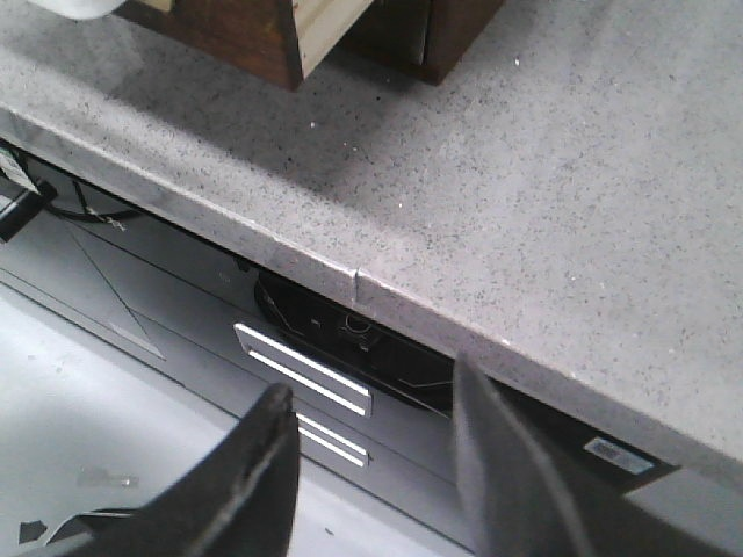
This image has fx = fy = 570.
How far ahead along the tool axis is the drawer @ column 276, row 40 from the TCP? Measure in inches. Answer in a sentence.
The drawer @ column 276, row 40 is 6.7 inches ahead.

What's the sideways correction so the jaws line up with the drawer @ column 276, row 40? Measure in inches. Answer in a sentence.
It's 1.7 inches left.

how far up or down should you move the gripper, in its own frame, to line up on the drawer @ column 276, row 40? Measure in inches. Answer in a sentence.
Shift 2.9 inches up to line up.

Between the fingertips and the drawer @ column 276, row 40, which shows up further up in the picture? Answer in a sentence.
The drawer @ column 276, row 40 is further up in the picture.

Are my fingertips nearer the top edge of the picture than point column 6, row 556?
Yes.

